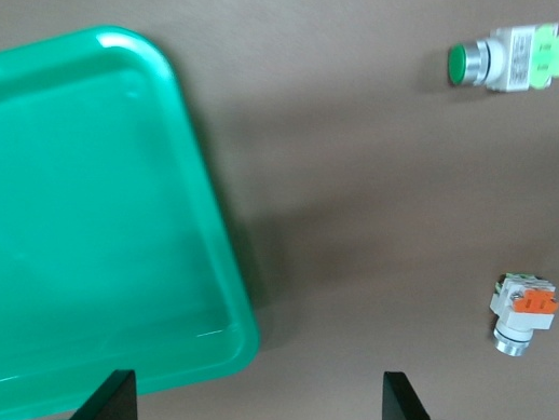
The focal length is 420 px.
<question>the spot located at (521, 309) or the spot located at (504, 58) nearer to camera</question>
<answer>the spot located at (504, 58)</answer>
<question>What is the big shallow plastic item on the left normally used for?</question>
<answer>Holding or carrying things</answer>
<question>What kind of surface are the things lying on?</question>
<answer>They are lying on a plain, greyish-brown flat surface.</answer>
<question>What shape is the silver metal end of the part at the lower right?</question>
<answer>Round, like a short cylinder</answer>
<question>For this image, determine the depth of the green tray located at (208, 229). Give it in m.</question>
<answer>approx. 0.291 m</answer>
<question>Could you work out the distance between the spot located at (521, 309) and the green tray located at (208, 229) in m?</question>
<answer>approx. 0.247 m</answer>
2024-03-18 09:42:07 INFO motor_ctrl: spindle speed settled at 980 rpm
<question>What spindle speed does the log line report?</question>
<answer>The log line reports a spindle speed of 980 rpm.</answer>
